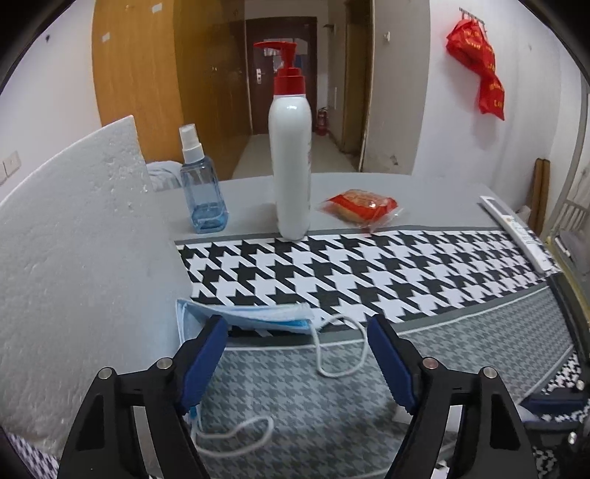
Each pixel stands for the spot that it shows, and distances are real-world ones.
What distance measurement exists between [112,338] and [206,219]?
0.192m

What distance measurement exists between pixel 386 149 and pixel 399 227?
1.451 metres

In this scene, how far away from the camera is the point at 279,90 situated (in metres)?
0.156

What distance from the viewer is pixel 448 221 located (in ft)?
0.894

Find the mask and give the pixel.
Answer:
[254,317]

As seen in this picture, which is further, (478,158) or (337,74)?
(337,74)

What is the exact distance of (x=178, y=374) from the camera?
2.60 inches

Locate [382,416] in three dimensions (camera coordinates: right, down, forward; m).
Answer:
(0.058, 0.108, 0.117)

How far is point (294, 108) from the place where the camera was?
0.159 m

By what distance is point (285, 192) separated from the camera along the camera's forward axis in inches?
8.03

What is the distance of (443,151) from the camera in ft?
3.340

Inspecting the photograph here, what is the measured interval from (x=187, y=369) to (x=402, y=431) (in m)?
0.141

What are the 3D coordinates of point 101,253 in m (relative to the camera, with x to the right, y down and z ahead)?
(-0.093, -0.001, 0.078)

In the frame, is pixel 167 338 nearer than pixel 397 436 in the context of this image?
No

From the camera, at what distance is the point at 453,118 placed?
86.3 centimetres

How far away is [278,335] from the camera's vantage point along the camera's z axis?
0.547ft

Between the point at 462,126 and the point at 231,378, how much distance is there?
1508mm

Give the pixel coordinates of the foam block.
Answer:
[85,265]
